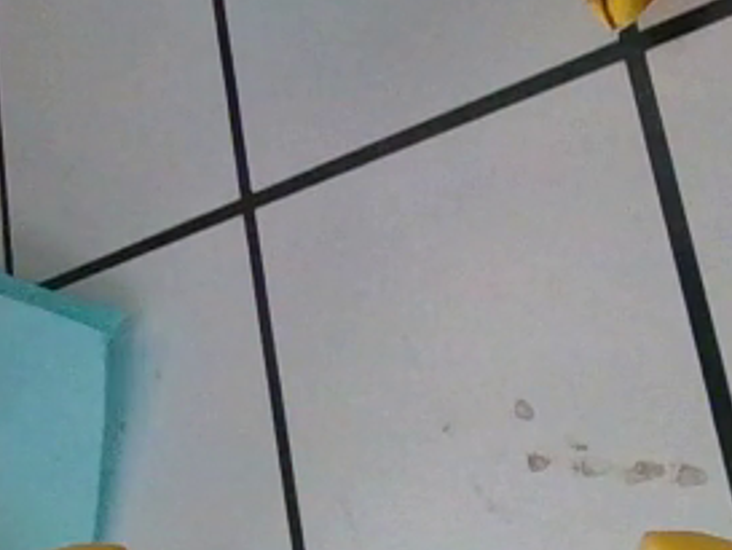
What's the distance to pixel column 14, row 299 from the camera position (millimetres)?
287 mm

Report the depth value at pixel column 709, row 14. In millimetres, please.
179 mm

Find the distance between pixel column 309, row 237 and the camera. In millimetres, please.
235 mm

